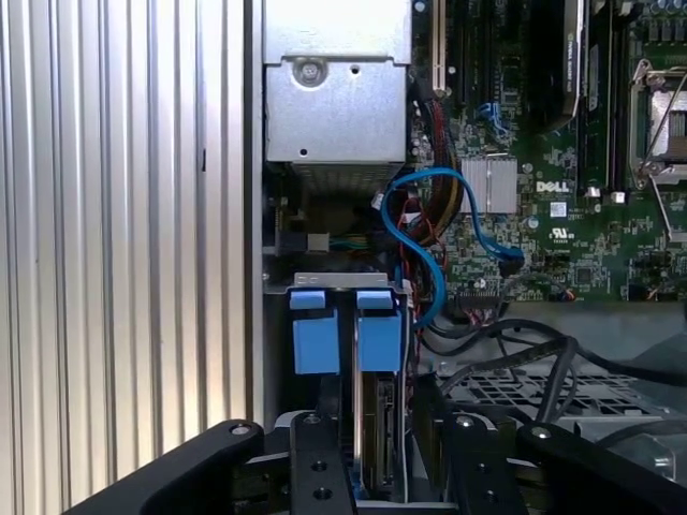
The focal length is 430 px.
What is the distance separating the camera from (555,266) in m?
0.34

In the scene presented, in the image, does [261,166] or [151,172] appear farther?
[151,172]

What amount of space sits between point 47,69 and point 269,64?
0.885ft

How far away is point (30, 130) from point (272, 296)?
289 mm

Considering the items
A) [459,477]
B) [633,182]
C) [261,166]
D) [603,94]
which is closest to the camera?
[459,477]

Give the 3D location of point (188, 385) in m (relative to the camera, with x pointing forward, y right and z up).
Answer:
(0.354, -0.129, -0.103)

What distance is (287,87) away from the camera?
18.8cm

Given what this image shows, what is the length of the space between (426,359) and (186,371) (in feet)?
0.66

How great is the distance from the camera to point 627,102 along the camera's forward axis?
32.9cm

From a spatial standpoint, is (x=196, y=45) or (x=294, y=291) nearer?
(x=294, y=291)

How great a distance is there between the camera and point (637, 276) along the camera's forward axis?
346mm

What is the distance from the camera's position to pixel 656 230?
34.4 cm

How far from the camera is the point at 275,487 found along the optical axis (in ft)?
0.34

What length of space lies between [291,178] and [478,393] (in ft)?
0.69

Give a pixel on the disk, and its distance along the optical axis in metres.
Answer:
(381, 430), 0.210 metres

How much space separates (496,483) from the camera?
87 mm

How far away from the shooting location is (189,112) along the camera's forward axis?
1.144ft

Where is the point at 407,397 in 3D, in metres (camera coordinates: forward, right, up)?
(0.211, 0.032, -0.067)
